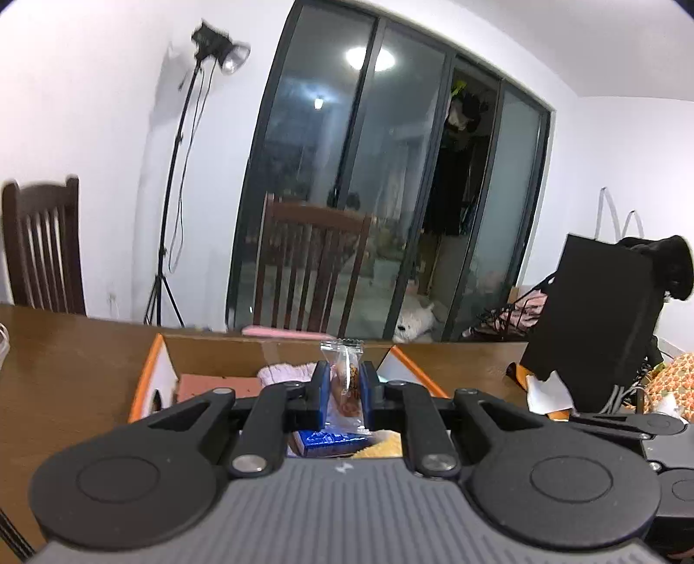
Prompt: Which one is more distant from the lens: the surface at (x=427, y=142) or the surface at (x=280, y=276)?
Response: surface at (x=427, y=142)

